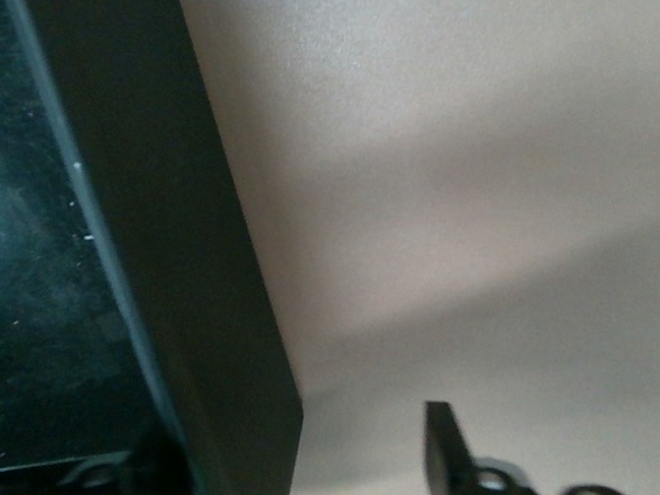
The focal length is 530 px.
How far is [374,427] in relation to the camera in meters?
0.232

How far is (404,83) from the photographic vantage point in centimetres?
19.3

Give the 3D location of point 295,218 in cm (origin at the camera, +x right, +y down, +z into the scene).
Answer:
(-1.4, -1.2, 21.3)

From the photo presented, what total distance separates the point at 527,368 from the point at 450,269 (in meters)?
0.053

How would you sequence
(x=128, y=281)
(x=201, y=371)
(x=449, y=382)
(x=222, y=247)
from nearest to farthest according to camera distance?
1. (x=128, y=281)
2. (x=201, y=371)
3. (x=222, y=247)
4. (x=449, y=382)

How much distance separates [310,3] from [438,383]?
159 millimetres

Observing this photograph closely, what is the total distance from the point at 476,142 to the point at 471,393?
10.4 cm

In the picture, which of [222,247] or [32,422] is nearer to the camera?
[222,247]

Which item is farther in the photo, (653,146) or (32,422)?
(32,422)

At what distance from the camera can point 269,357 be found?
0.203 meters

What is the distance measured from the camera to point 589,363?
210 millimetres

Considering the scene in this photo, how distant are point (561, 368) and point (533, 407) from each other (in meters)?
0.020

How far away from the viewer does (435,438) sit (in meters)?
0.133

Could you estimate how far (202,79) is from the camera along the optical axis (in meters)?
0.202

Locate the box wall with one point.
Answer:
[169, 244]

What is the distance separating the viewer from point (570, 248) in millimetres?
199

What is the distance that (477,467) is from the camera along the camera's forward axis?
0.387ft

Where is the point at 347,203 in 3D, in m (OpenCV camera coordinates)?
(0.007, -0.017, 0.208)
